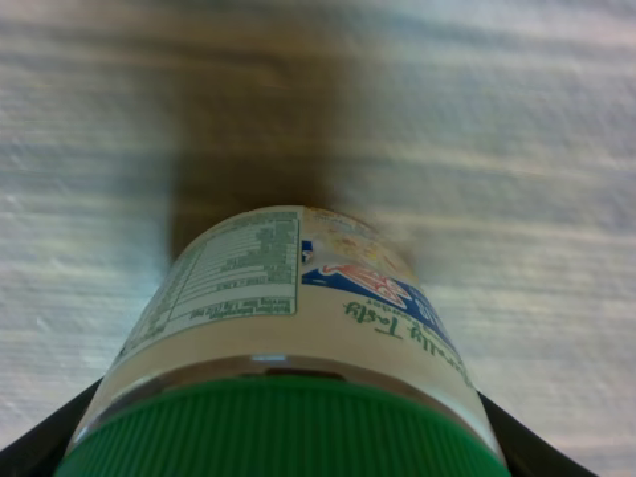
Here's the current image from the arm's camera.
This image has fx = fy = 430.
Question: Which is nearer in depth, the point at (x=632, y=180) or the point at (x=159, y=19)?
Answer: the point at (x=159, y=19)

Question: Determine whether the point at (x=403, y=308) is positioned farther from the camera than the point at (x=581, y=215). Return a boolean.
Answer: false

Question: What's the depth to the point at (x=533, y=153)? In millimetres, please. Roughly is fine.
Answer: 105 mm

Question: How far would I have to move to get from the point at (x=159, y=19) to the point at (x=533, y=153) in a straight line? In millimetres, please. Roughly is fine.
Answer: 89 mm

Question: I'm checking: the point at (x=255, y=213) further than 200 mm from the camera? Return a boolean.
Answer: false

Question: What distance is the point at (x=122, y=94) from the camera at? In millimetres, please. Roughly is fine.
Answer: 92 mm

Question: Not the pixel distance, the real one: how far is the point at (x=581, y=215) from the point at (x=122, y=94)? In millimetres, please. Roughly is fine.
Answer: 114 mm

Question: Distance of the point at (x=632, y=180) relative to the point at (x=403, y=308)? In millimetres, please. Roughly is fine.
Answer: 75 mm

